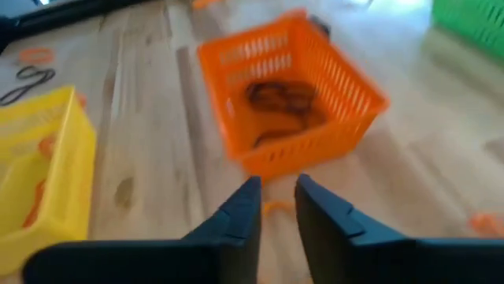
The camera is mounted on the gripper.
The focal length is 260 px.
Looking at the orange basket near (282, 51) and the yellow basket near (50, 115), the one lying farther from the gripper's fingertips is the yellow basket.
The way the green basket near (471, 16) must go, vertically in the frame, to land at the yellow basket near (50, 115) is down.
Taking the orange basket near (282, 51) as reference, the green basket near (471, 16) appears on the right side in the photo.
